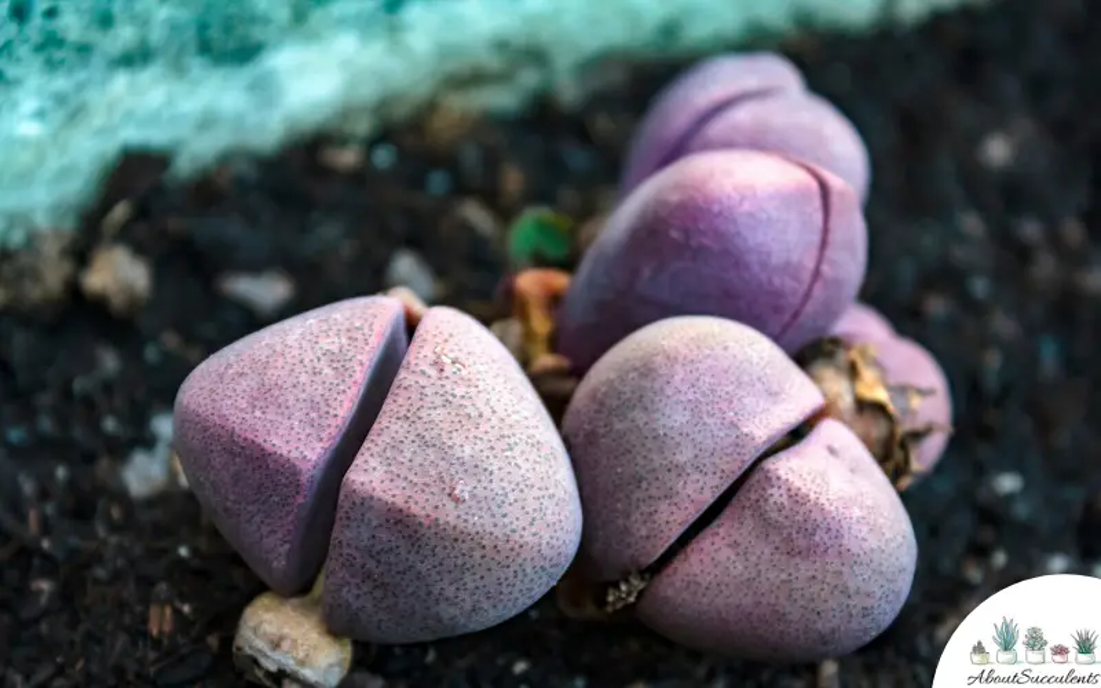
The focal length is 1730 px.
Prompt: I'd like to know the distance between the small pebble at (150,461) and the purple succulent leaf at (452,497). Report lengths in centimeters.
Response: 6.6 centimeters

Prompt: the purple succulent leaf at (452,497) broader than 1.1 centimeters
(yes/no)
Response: yes

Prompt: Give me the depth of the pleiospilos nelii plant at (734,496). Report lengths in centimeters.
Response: 20.4 centimeters

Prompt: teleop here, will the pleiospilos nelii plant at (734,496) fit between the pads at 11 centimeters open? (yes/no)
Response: yes

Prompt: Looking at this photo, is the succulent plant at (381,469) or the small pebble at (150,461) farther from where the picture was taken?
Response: the small pebble

